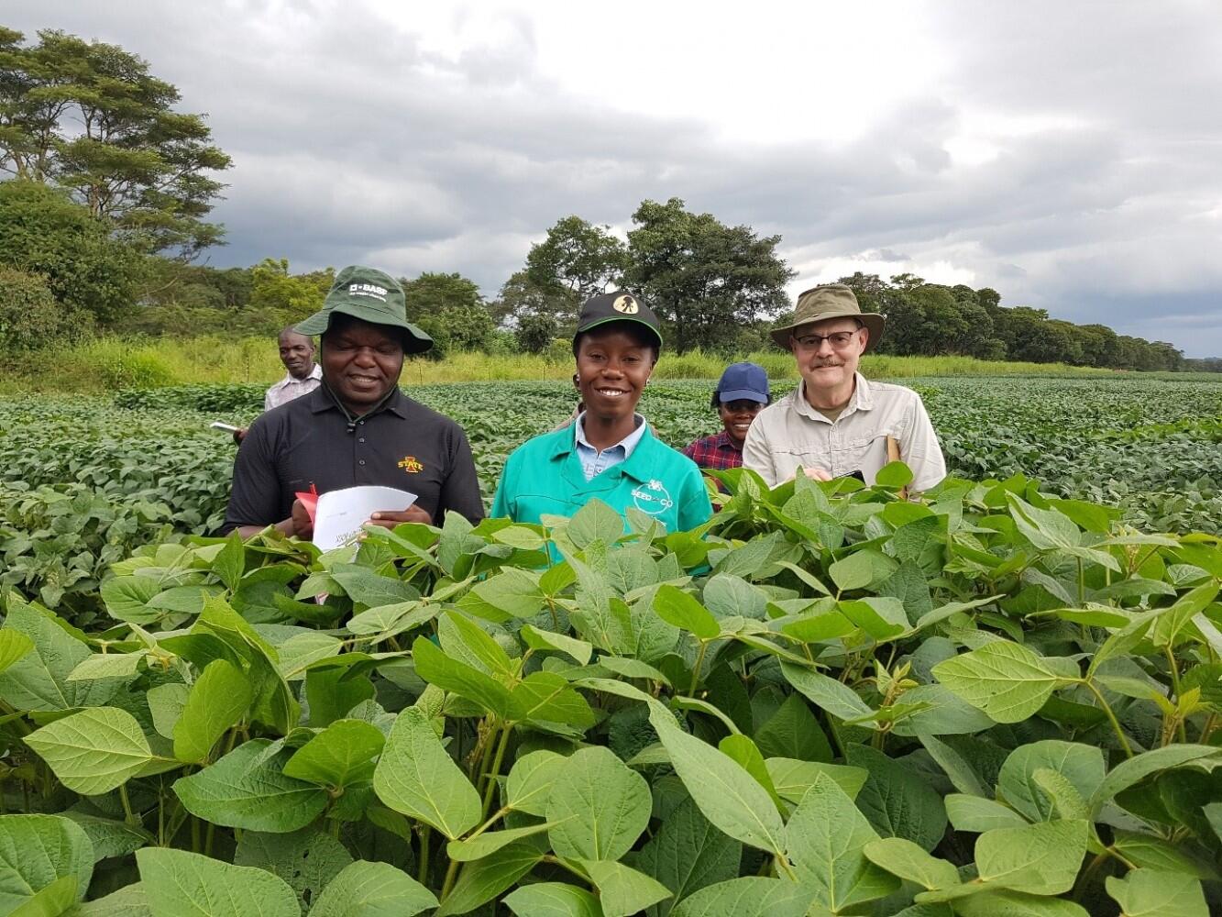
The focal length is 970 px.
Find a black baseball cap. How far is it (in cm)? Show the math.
Pixel: (617, 314)
Edges: (582, 311), (661, 323)
Apparent span = sqrt((661 - 582)**2 + (323 - 311)**2) = 80 px
True span ~ 15.9 cm
Depth = focal length * true span / apparent span = 970 * 15.9 / 80 = 192.8 cm
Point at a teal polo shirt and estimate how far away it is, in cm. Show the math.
Pixel: (616, 486)
Edges: (501, 479), (707, 491)
Apparent span = sqrt((707 - 501)**2 + (491 - 479)**2) = 206 px
True span ~ 41.5 cm
Depth = focal length * true span / apparent span = 970 * 41.5 / 206 = 195.4 cm
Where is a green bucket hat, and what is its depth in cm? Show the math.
Pixel: (368, 306)
Edges: (326, 295), (432, 339)
Apparent span = sqrt((432 - 326)**2 + (339 - 295)**2) = 115 px
True span ~ 24.4 cm
Depth = focal length * true span / apparent span = 970 * 24.4 / 115 = 205.8 cm
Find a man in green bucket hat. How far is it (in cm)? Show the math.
Pixel: (355, 422)
Edges: (305, 537), (401, 288)
Apparent span = sqrt((401 - 305)**2 + (537 - 288)**2) = 267 px
True span ~ 57.6 cm
Depth = focal length * true span / apparent span = 970 * 57.6 / 267 = 209.3 cm
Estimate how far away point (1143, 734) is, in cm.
85.9
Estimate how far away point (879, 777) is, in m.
0.800
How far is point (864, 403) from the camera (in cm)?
246.5
